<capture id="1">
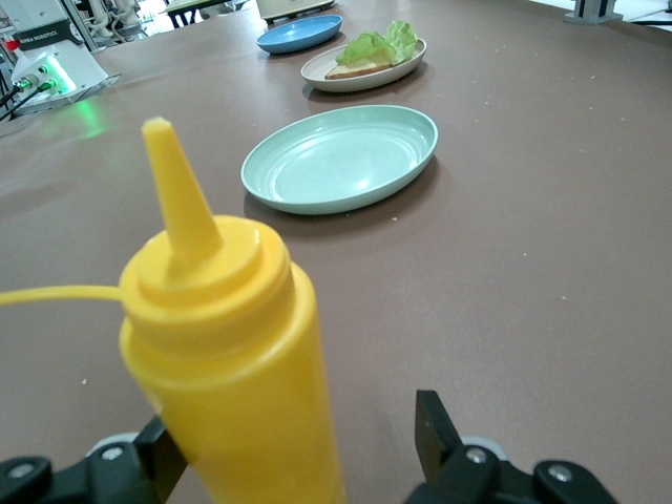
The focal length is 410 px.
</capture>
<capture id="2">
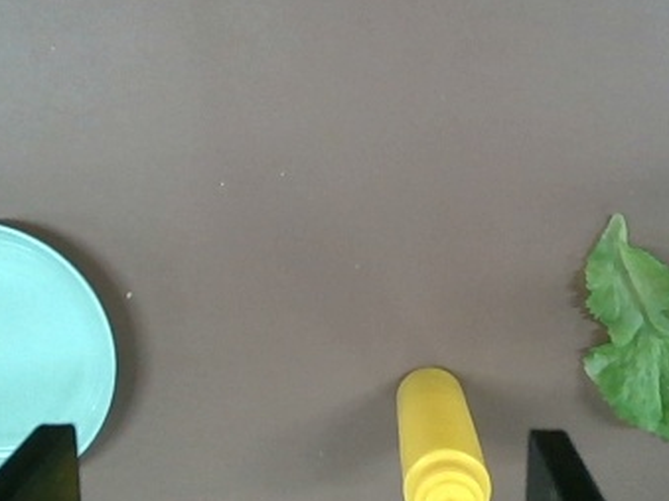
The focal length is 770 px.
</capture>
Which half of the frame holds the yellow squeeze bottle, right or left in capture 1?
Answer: left
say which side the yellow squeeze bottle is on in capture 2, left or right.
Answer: right
